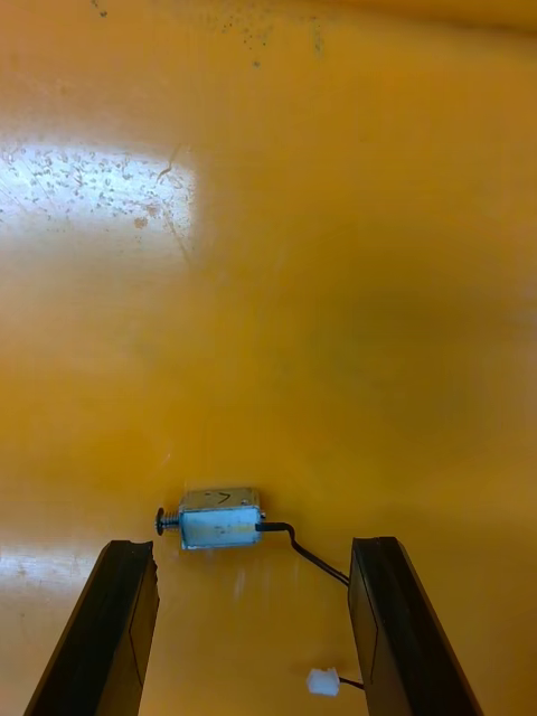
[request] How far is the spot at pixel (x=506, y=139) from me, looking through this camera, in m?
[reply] approx. 0.108 m
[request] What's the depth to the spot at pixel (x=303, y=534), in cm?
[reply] approx. 12.3 cm
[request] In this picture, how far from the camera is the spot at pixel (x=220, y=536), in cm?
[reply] approx. 11.3 cm
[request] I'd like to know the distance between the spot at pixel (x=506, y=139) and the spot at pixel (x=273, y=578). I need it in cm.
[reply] approx. 13.2 cm
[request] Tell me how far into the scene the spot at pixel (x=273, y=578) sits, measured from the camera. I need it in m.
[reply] approx. 0.125 m
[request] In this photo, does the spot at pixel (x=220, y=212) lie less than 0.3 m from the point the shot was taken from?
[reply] yes
